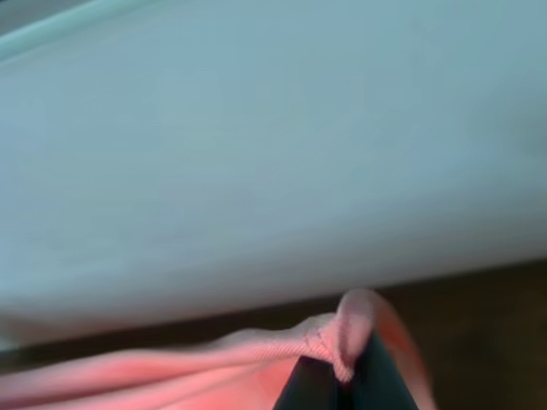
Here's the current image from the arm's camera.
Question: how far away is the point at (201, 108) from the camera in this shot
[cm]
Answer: 38.0

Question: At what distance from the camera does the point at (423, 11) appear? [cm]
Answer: 29.5

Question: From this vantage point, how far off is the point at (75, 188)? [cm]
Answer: 46.9

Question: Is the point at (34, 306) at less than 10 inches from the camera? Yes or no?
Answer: No

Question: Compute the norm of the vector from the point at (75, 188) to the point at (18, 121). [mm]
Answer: 76

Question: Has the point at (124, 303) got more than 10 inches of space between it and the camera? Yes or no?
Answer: Yes

